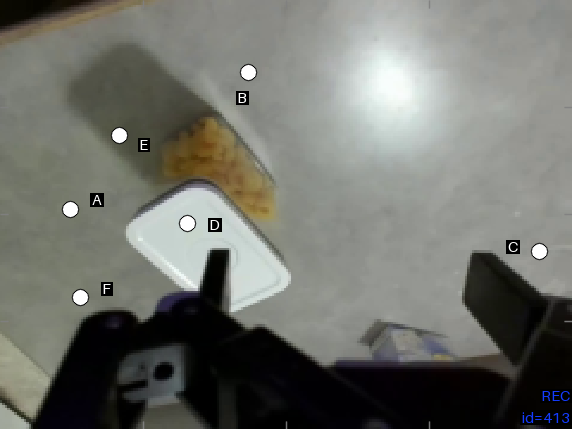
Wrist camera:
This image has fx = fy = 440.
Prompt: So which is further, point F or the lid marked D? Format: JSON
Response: {"estimate": "point F"}

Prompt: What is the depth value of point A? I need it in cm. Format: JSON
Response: {"estimate_cm": 59.3}

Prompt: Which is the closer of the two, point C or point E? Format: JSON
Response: {"estimate": "point E"}

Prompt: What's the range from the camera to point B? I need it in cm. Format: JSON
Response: {"estimate_cm": 47.9}

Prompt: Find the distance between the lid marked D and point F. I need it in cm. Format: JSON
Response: {"estimate_cm": 41.9}

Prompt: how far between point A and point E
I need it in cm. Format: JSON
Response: {"estimate_cm": 14.8}

